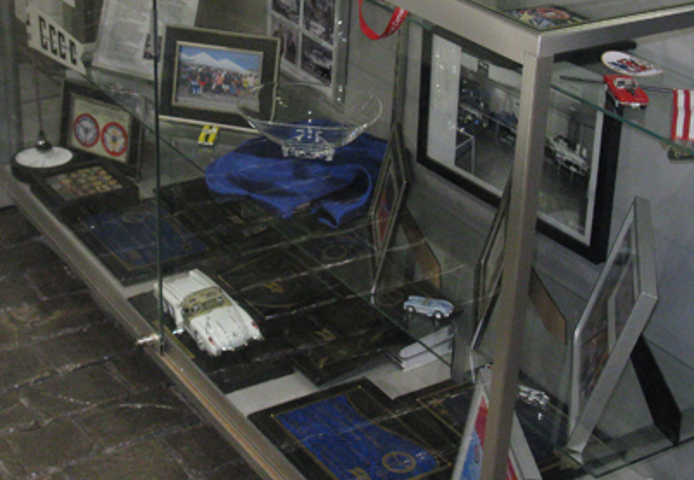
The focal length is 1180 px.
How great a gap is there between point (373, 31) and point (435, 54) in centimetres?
14

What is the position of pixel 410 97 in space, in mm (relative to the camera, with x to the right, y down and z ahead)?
(125, -284, 2345)

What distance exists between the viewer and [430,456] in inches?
86.9

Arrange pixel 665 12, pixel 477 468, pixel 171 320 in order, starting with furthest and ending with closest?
pixel 171 320
pixel 477 468
pixel 665 12

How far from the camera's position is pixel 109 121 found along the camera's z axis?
300 cm

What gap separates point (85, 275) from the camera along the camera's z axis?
300 cm

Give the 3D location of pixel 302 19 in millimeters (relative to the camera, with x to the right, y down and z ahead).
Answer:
(-88, -441, 2350)

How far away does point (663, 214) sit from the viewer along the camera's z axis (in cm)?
206

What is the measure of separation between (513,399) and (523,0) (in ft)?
1.82

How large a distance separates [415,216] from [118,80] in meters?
0.93

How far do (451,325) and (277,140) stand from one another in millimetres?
646

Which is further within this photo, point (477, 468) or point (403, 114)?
point (403, 114)

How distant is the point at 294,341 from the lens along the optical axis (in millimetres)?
2539

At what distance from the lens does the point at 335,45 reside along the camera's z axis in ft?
7.74

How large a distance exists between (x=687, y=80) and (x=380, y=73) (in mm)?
706

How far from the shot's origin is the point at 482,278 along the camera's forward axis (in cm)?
206

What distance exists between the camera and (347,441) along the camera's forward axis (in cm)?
231

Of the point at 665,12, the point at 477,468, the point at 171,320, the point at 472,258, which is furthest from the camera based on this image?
the point at 171,320

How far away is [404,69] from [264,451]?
801 mm

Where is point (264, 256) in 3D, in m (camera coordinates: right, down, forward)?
(-0.18, 0.04, 2.59)

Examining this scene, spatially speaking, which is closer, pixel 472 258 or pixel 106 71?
pixel 472 258

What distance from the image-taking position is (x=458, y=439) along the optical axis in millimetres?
2131

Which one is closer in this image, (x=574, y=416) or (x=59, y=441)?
(x=574, y=416)
